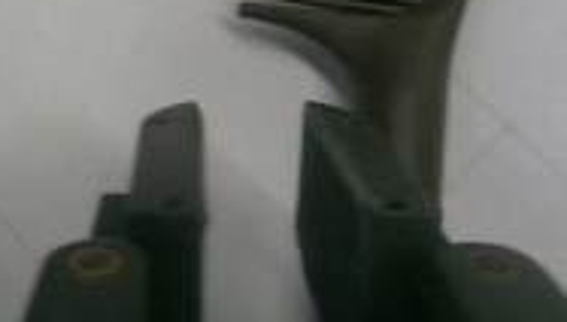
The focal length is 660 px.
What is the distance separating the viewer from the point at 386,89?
13.9 centimetres

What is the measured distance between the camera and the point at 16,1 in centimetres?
14.4

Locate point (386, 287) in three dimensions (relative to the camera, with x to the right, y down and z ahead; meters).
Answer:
(0.011, 0.014, 0.078)

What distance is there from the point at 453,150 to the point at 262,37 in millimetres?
48

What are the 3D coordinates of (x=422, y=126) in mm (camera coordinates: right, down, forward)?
(28, -7, 140)

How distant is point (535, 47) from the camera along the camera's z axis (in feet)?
0.499

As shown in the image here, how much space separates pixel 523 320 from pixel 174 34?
0.102m

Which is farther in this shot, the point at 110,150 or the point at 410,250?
the point at 110,150

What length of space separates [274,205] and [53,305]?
82 mm

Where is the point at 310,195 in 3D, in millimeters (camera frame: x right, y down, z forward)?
(4, 5, 100)

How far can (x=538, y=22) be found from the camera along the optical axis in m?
0.153

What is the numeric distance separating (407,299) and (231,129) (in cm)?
7.3

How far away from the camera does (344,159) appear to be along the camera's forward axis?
8.9cm

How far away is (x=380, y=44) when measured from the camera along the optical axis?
14.1 cm

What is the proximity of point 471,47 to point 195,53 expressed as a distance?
2.39 inches

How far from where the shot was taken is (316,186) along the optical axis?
0.097 metres

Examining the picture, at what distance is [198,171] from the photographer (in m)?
0.086

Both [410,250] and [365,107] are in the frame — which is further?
[365,107]

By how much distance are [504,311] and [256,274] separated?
0.077 m

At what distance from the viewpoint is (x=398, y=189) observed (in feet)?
0.271

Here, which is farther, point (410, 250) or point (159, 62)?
point (159, 62)
